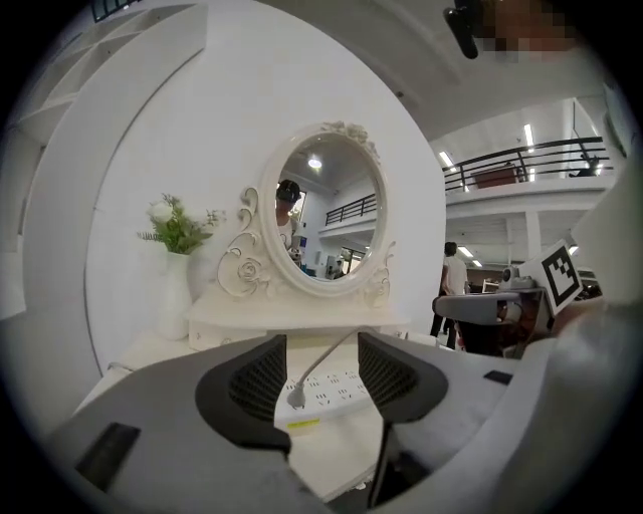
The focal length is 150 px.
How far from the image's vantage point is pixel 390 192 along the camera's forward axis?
631 millimetres

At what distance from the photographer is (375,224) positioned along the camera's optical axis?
659 millimetres

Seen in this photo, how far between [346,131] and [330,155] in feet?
0.428

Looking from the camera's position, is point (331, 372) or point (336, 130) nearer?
point (331, 372)

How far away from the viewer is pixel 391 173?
657 mm

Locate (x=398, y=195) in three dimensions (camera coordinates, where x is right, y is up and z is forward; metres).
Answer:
(0.381, 0.312, 0.679)

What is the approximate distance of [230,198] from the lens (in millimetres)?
376

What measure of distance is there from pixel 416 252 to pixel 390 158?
529 millimetres

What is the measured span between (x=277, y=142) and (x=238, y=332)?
0.563 meters

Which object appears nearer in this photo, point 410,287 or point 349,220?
point 349,220

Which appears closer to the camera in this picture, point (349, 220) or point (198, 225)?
point (198, 225)

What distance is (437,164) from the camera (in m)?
1.031

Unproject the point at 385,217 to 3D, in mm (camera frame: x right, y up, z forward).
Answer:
(277, 176, 623)

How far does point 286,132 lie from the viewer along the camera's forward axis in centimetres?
42.9

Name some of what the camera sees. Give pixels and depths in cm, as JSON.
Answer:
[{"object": "strip", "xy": [327, 391], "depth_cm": 21.1}]

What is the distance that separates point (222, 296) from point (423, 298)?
1.051 meters

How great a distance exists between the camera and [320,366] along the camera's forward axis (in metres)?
0.314

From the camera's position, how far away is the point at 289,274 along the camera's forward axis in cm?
44.0
